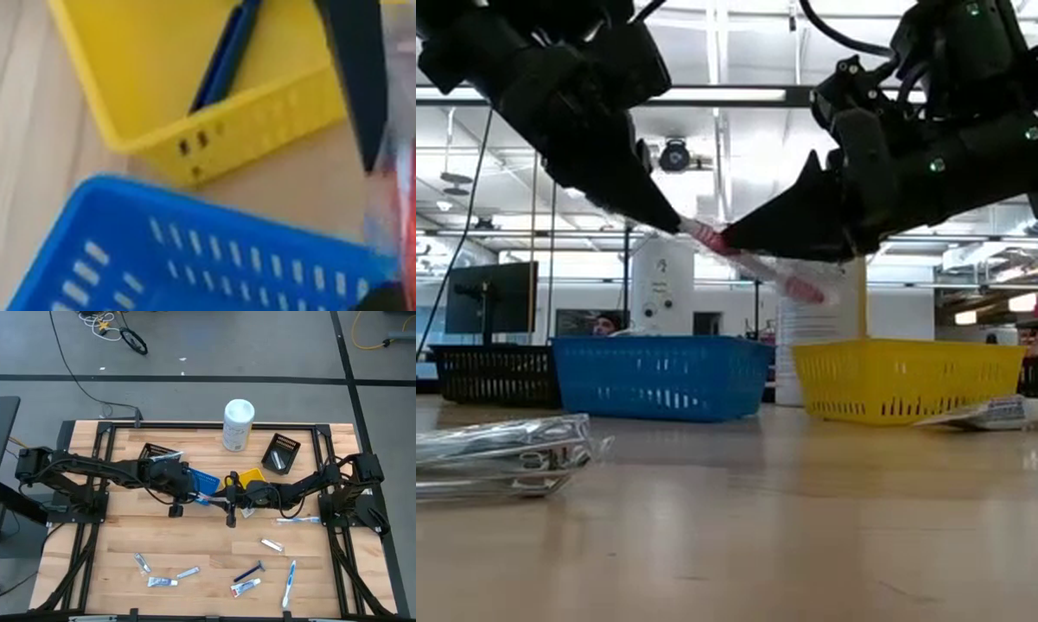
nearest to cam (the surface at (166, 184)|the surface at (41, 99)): The surface at (166, 184)
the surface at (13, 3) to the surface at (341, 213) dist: 19.6cm
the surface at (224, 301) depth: 24.9cm
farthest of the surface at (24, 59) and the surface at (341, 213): The surface at (24, 59)
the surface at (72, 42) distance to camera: 25.5cm
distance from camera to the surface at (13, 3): 35.7cm
